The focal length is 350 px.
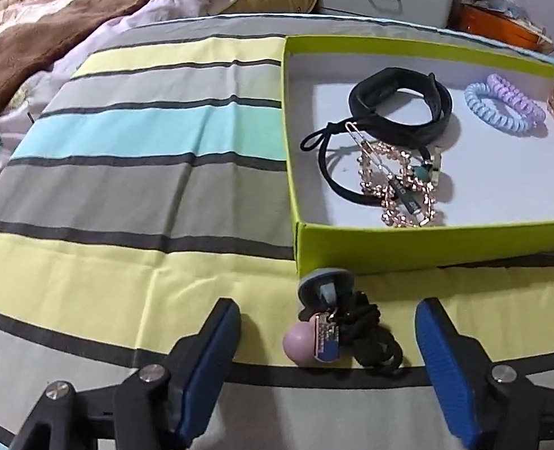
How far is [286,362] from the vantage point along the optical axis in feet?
0.381

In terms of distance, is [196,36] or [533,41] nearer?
[196,36]

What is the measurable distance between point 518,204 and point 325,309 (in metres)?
0.122

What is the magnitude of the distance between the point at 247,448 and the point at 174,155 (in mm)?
143

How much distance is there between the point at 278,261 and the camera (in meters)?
0.139

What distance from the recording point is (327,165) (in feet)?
0.548

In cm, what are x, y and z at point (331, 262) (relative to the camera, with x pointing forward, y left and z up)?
(12.1, -1.9, -1.3)

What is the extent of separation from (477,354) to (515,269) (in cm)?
7.9

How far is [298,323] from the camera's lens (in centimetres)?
11.5

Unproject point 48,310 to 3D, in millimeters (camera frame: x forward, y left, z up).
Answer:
(128, 104, -38)

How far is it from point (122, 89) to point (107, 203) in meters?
0.113

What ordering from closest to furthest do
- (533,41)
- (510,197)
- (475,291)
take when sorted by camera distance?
(475,291) → (510,197) → (533,41)

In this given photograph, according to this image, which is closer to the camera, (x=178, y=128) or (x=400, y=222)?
(x=400, y=222)

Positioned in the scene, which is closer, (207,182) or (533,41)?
(207,182)

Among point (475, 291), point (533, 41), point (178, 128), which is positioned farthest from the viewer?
point (533, 41)

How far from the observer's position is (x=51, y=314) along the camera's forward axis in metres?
0.127

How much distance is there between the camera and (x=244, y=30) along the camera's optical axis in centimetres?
27.3

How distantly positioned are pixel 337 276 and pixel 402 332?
3.5cm

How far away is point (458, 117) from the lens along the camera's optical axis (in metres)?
0.191

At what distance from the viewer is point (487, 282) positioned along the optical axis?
128mm

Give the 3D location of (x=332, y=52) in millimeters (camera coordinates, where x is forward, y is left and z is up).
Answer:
(201, -33, 111)

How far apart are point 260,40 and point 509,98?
0.650 ft

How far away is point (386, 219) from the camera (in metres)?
0.144
